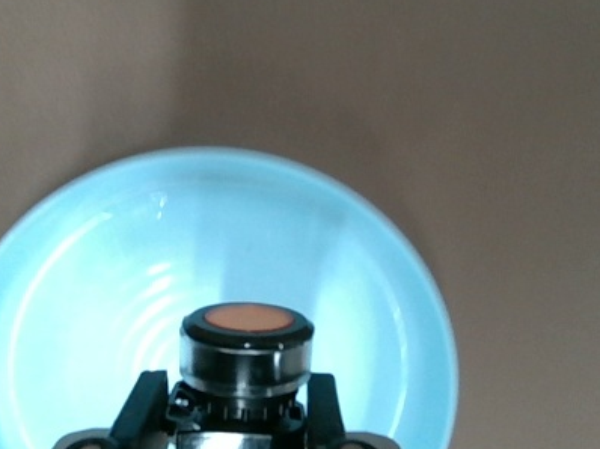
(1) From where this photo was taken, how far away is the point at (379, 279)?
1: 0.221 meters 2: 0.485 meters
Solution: 1
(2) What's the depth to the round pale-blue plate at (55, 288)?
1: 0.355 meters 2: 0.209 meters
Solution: 2
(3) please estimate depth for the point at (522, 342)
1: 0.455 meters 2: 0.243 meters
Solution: 2
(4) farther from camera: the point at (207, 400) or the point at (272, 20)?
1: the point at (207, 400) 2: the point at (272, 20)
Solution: 2
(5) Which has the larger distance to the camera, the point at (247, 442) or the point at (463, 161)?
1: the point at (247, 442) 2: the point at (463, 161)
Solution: 2
